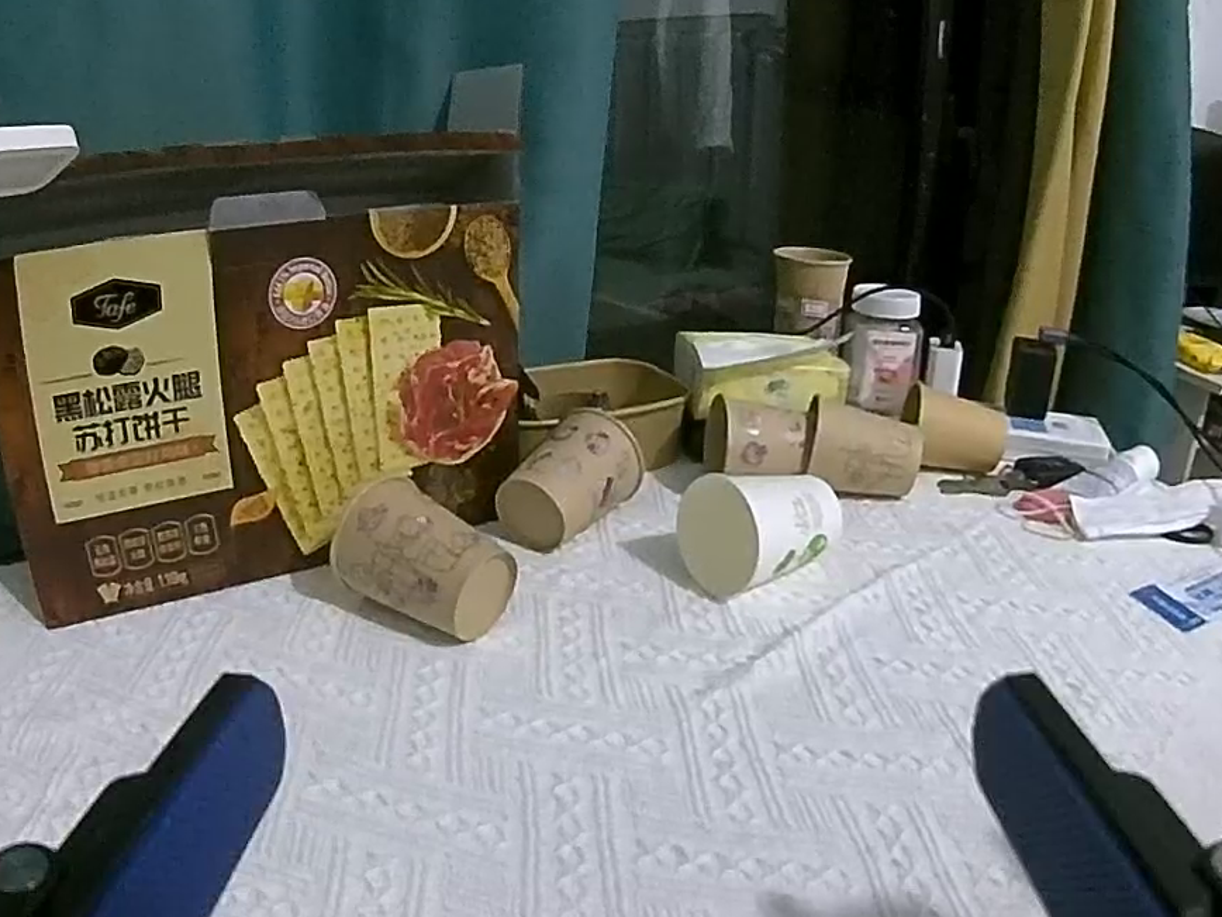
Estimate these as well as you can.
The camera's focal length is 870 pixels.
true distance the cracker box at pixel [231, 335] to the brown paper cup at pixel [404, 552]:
15.3 cm
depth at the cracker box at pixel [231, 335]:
43.6 cm
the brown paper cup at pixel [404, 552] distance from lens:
43.9 cm
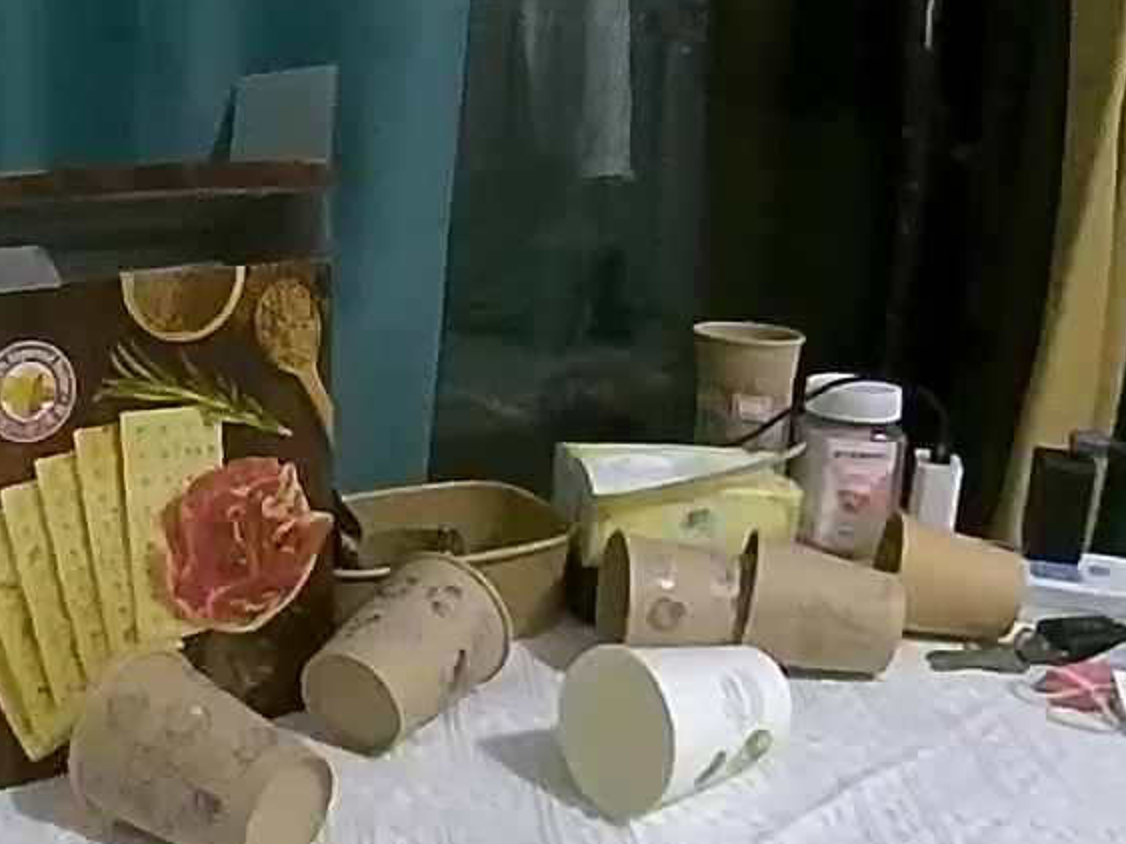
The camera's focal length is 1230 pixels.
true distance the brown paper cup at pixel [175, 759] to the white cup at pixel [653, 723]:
18.6 cm
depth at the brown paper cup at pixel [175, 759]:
44.0 cm
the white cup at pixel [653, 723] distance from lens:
48.3 cm
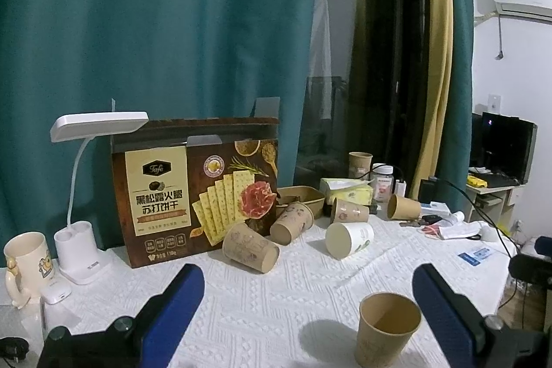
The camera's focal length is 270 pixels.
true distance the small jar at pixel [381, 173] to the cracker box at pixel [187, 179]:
57.1 cm
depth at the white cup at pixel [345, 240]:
50.0 cm
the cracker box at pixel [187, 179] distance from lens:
43.8 cm
